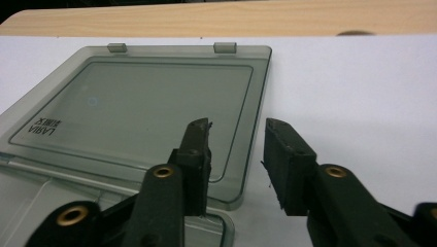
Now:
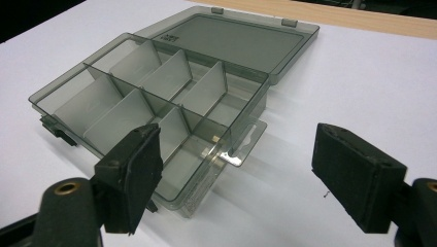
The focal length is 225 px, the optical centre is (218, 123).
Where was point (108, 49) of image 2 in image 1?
out of view
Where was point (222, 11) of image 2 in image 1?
[124, 49]
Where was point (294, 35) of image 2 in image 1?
[238, 68]
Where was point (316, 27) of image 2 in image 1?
[267, 49]
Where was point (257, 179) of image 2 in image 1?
out of view
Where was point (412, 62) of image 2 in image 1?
[419, 77]
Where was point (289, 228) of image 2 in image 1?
out of view
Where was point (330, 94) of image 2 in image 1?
hidden
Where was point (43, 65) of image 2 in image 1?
out of view
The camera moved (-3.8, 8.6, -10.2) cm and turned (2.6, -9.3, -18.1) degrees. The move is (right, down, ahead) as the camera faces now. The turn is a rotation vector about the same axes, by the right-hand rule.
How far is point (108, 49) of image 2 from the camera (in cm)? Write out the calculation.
Same point in image 1: out of view, so can't triangulate
Estimated depth ≈ 26.4 cm
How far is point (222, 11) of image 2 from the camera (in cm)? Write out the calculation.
Same point in image 1: (124, 49)
Lens distortion: small
Corrected for the turn = (124, 49) rotated by (-2.6, 9.3, 18.1) degrees = (189, 45)
Disparity in y = 45 - 11 = 34 px
Pixels from centre = 45 - 123 = -78 px
Depth = (focal length × move down - pixels from centre × move ahead) / disparity = (225 × 8.6 - (-78) × (-10.2)) / 34 = (1935 - 795.6) / 34 = 1139.4 / 34 = 33.5 cm
